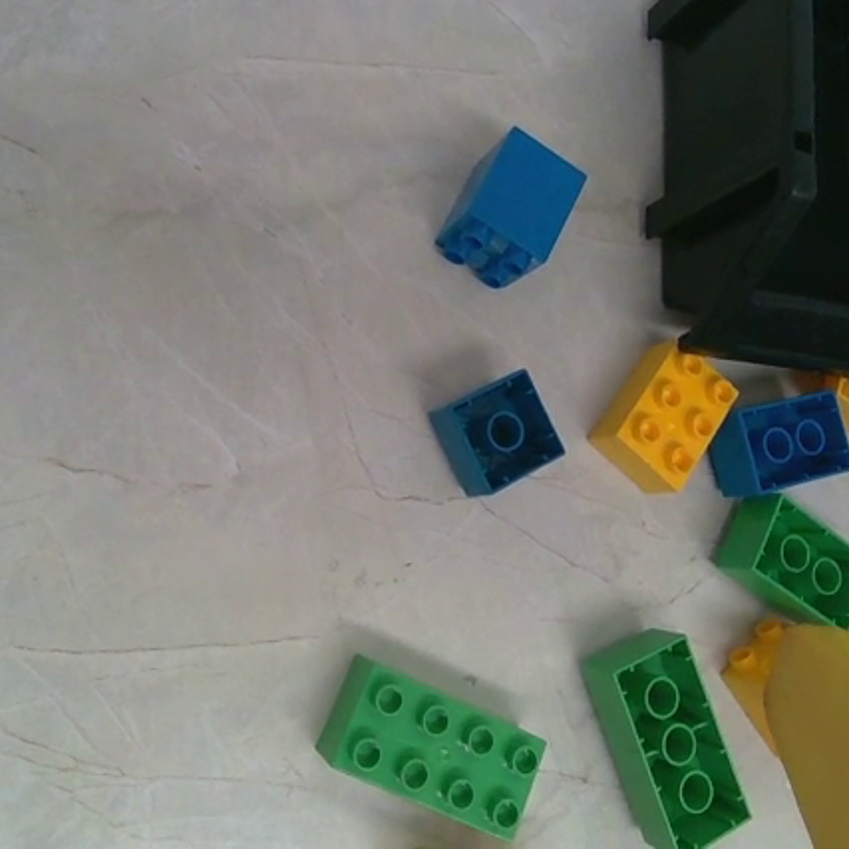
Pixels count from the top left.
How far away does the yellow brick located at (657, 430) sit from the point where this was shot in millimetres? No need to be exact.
272 mm
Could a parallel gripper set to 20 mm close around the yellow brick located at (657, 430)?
No
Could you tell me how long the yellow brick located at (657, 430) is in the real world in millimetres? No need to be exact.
50 mm
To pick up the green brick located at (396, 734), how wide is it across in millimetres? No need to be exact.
31 mm
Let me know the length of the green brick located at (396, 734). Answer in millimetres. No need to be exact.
66 mm
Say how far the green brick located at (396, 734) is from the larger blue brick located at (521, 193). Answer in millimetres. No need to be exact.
176 mm
